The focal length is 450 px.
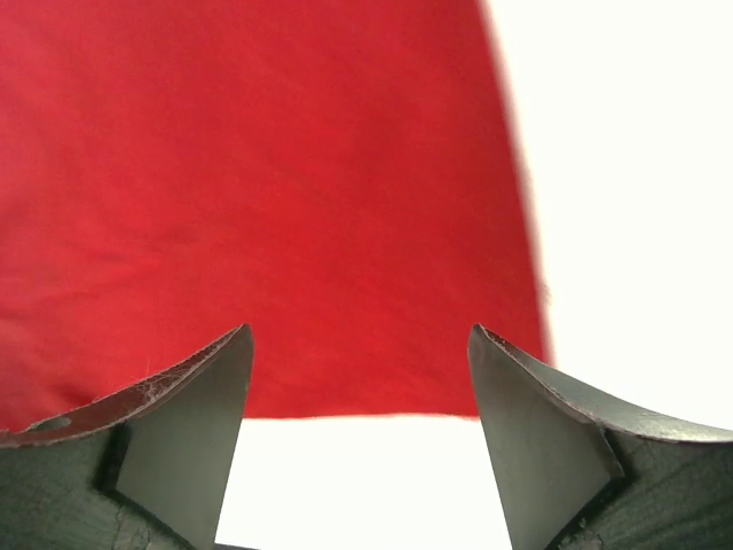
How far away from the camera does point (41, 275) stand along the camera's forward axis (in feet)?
1.294

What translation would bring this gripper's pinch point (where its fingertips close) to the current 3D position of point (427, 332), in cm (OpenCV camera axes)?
(3.6, 1.0, 9.1)

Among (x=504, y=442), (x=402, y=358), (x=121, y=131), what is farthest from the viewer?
(x=121, y=131)

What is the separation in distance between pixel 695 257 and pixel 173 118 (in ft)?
0.995

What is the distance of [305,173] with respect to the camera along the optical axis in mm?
256

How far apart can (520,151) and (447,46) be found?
2.41 inches

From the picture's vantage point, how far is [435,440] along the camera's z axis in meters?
0.252

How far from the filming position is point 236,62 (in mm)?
266

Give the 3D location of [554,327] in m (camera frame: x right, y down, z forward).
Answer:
(0.091, 0.024, 0.214)

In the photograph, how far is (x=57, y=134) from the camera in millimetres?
354

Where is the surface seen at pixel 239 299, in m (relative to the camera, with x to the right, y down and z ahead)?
(-0.082, 0.016, 0.296)

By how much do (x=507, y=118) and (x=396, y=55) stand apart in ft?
0.212

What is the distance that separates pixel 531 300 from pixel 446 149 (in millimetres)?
84

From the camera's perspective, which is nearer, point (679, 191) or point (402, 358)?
point (679, 191)

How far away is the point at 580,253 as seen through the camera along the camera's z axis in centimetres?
20.4

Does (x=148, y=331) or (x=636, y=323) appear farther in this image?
(x=148, y=331)

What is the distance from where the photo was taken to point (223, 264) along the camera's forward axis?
0.971ft

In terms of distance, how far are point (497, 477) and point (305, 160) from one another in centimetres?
19.4

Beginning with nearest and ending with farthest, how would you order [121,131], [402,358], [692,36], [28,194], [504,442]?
1. [504,442]
2. [692,36]
3. [402,358]
4. [121,131]
5. [28,194]

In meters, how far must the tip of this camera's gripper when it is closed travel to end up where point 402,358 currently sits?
0.106

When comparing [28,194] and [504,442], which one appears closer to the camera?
[504,442]

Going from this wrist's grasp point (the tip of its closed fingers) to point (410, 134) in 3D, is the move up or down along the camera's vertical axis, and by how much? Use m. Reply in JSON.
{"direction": "up", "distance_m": 0.091}

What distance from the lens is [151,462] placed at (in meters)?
0.079

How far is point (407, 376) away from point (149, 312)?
20.8 cm

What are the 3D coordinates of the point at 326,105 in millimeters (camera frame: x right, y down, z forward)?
(-20, -93, 245)

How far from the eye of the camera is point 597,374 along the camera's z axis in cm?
20.9

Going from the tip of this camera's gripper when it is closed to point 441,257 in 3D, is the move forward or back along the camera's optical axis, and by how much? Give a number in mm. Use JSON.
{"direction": "forward", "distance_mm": 81}
